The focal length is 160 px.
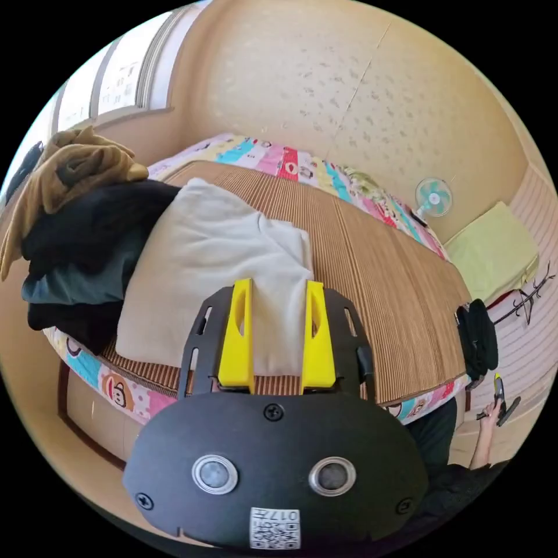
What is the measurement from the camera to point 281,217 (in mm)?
515

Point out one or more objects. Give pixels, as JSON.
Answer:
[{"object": "window", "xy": [122, 75]}, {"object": "brown garment", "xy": [70, 168]}, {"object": "white long sleeve", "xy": [215, 272]}, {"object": "striped bamboo mat", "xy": [378, 262]}, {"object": "bed", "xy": [395, 279]}]
